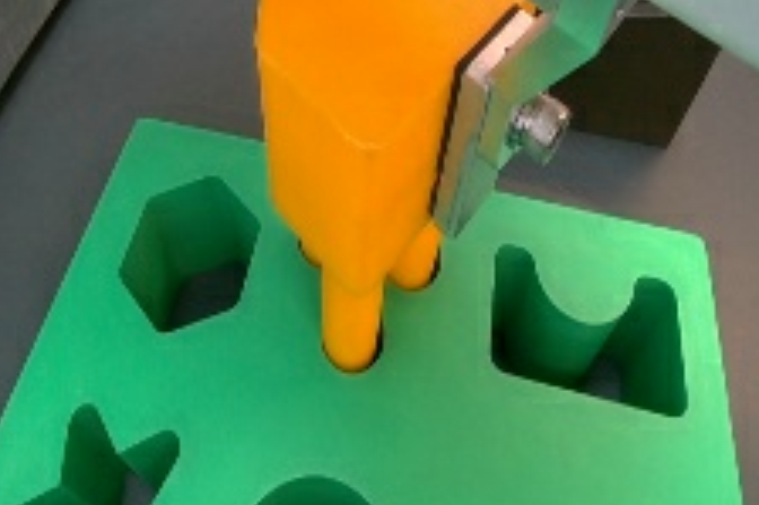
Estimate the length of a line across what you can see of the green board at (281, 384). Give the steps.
Real size ~ 23.1 cm
Opposite edges: (18, 384), (723, 384)
Size in the image = 723 - 18 = 705 px
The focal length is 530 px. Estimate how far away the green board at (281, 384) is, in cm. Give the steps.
Depth = focal length * real size / size in the image = 530 * 23.1 / 705 = 17.4 cm
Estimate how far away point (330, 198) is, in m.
0.118
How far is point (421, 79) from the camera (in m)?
0.109
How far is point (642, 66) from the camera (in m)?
0.245
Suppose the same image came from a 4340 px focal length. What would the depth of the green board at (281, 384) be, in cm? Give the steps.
Depth = focal length * real size / size in the image = 4340 * 23.1 / 705 = 142.2 cm
